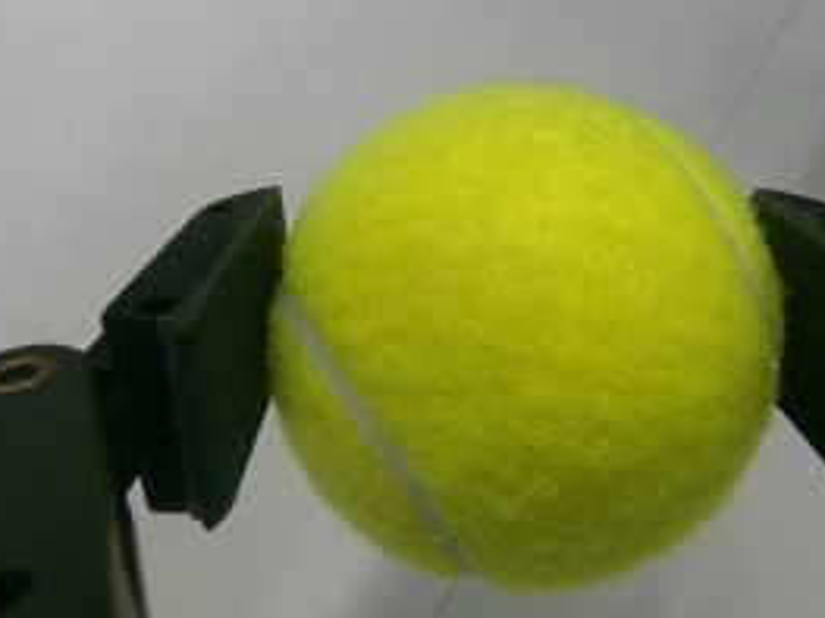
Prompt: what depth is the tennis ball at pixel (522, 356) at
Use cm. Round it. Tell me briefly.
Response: In camera coordinates, the tennis ball at pixel (522, 356) has a depth of 8 cm.

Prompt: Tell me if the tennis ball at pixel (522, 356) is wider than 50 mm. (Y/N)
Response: Y

